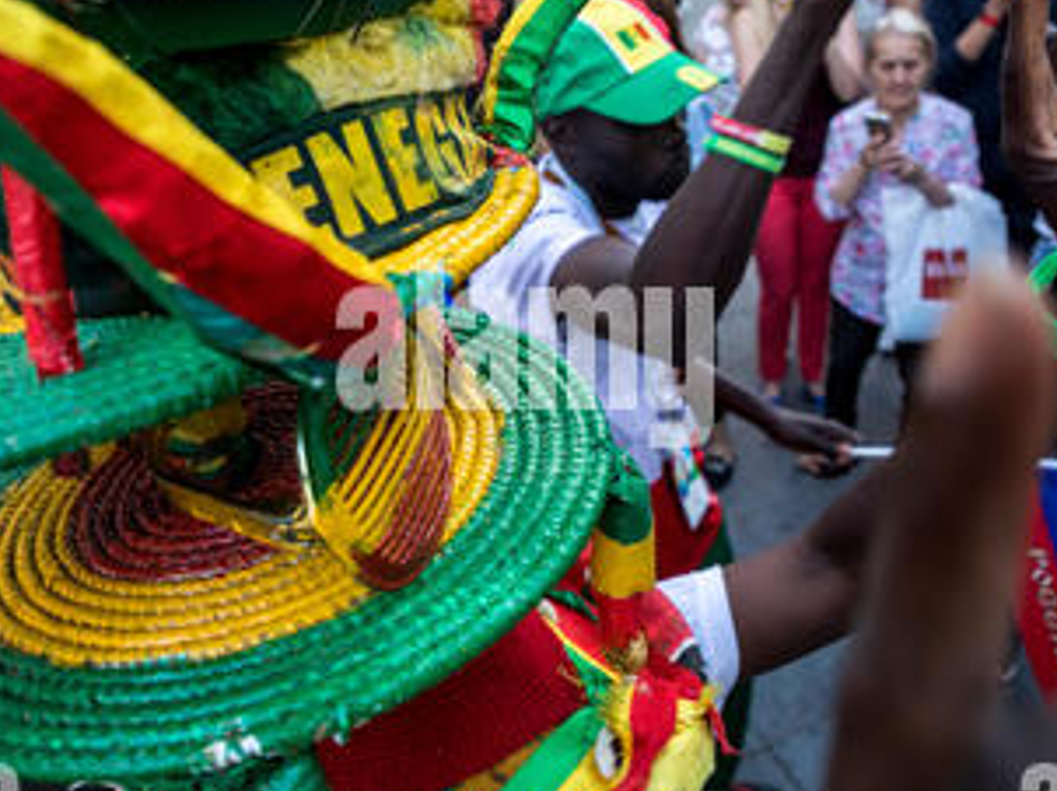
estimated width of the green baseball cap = 7 in
